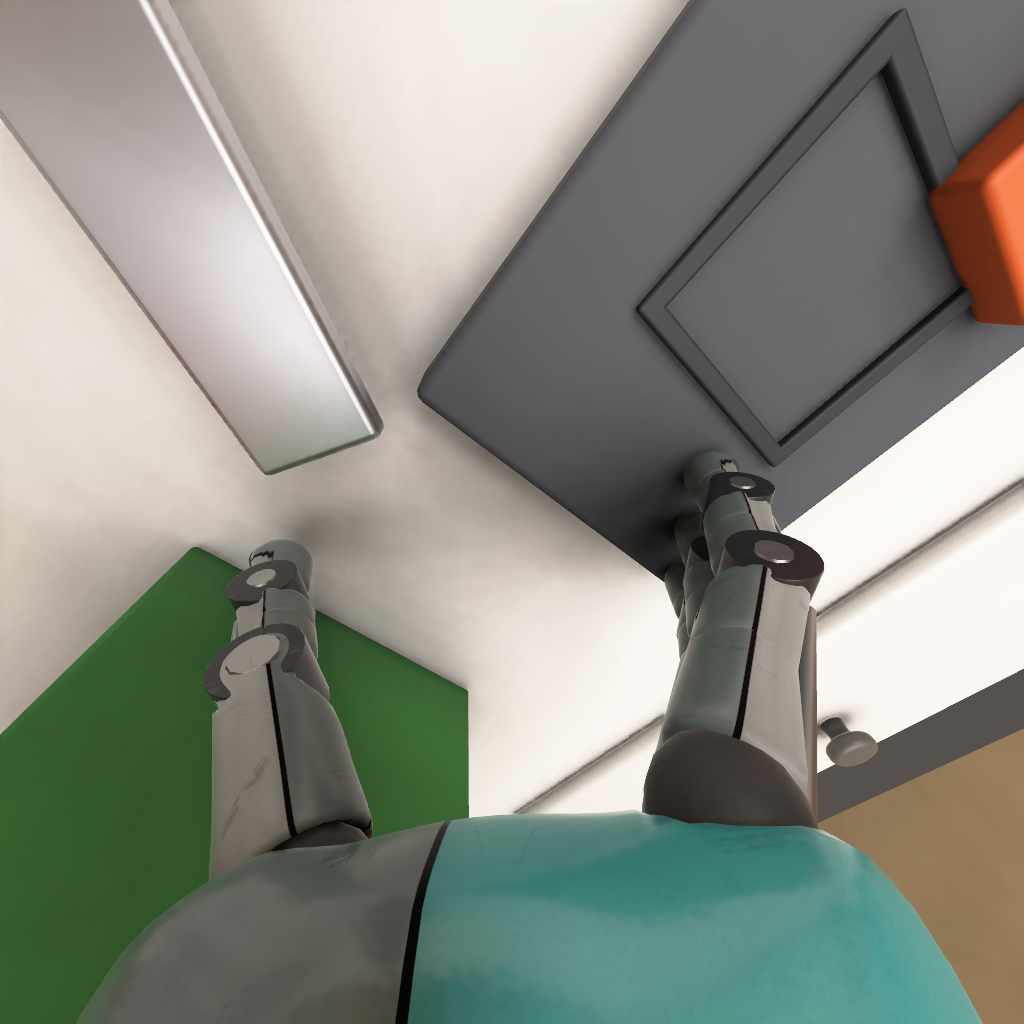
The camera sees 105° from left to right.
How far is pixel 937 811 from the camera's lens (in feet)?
7.57

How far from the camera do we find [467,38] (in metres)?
0.08

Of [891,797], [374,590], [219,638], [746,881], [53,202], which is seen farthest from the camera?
[891,797]

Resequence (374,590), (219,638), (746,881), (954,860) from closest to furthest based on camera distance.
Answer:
1. (746,881)
2. (219,638)
3. (374,590)
4. (954,860)

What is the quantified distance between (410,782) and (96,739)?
0.287 ft

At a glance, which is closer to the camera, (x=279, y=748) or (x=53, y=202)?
(x=279, y=748)

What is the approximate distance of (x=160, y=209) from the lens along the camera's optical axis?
0.07 meters

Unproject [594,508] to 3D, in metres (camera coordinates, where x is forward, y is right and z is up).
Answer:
(0.118, 0.025, 0.001)

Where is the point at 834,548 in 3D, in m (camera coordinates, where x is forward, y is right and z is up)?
(0.167, 0.138, -0.016)

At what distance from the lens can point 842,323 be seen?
0.318ft

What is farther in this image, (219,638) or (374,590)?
(374,590)

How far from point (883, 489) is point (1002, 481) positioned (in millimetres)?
52

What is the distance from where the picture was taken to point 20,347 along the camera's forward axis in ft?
0.33

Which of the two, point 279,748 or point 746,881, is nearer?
point 746,881

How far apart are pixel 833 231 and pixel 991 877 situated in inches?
147.16

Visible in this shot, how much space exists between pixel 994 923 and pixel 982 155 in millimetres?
3739

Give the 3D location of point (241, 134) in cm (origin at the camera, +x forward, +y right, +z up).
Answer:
(8.5, -5.9, 8.2)

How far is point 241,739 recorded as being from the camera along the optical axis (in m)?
0.06

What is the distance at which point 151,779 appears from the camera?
90 millimetres

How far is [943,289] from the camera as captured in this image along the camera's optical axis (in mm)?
95

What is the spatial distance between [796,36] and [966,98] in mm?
39

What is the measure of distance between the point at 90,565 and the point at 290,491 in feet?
0.26

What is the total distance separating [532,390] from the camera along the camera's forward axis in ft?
0.32
